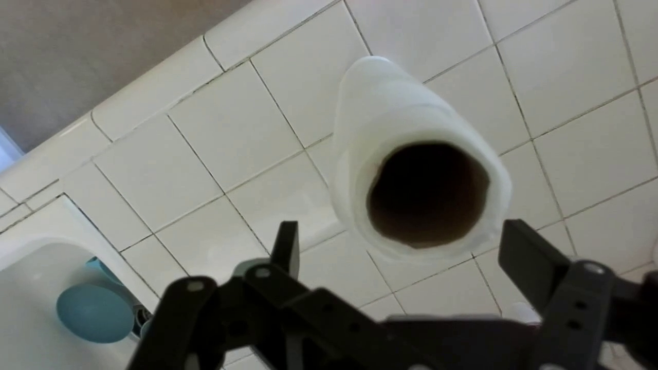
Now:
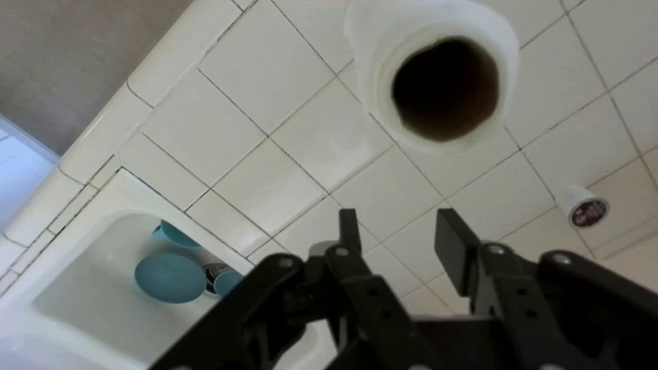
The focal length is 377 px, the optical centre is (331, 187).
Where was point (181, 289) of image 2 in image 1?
[104, 327]
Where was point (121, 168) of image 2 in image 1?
[63, 195]
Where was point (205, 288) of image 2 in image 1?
[132, 329]
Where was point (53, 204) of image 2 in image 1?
out of view
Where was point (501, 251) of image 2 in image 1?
on the gripper
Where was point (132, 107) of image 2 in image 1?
[90, 136]
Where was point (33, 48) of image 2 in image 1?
[31, 46]
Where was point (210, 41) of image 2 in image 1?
[185, 92]
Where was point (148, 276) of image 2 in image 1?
[71, 308]
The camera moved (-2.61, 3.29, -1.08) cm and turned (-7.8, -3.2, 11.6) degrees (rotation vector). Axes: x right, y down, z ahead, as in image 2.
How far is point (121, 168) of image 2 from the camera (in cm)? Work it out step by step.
Match in image 1: (63, 195)
Lens distortion: small
Corrected for the turn = (63, 195) rotated by (7.8, 3.2, -11.6) degrees = (96, 194)
Shift in y = 194 - 168 = 26 px
Pixels from centre = 194 - 187 = 7 px
Depth = (focal length * move down - pixels from centre * move ahead) / shift = (377 * 3.29 - 7 * (-1.08)) / 26 = (1240.33 - (-7.56)) / 26 = 1247.89 / 26 = 48.0 cm
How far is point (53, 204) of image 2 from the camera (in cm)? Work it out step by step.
Match in image 1: out of view, so can't triangulate
Estimated depth: about 51.8 cm
